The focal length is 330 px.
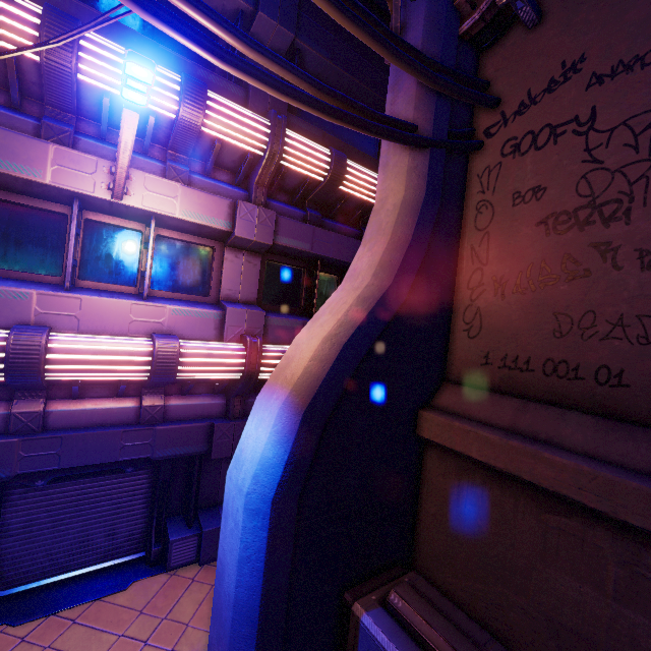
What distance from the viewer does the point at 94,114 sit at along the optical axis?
5656 mm

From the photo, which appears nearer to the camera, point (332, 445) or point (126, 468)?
point (332, 445)

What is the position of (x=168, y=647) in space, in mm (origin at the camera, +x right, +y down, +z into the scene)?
(-2469, 5057, 5113)

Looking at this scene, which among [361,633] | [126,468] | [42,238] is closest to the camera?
[361,633]

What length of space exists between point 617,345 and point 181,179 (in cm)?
772

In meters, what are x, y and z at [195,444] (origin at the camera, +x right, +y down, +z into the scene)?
(-2.68, 2.45, 6.73)

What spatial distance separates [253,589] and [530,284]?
19.3 ft

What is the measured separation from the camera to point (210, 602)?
5980mm

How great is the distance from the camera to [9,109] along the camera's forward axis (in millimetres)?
5137

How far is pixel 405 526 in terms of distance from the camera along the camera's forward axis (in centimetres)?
593

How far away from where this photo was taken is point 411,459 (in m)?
5.91

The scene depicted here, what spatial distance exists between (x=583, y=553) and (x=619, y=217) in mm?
4415

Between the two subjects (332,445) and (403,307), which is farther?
(403,307)

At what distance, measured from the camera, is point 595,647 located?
3918 mm

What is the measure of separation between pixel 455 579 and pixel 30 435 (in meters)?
7.35

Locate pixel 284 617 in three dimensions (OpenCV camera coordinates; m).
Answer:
(-0.54, 3.80, 4.23)

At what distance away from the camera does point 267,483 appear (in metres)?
4.07

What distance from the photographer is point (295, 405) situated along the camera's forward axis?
14.0 ft

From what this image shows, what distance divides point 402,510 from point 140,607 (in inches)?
194

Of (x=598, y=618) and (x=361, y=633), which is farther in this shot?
(x=361, y=633)

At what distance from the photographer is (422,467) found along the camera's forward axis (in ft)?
20.0

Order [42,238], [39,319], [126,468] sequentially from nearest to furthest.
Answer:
[39,319] < [42,238] < [126,468]

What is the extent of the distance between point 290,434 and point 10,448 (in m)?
4.60
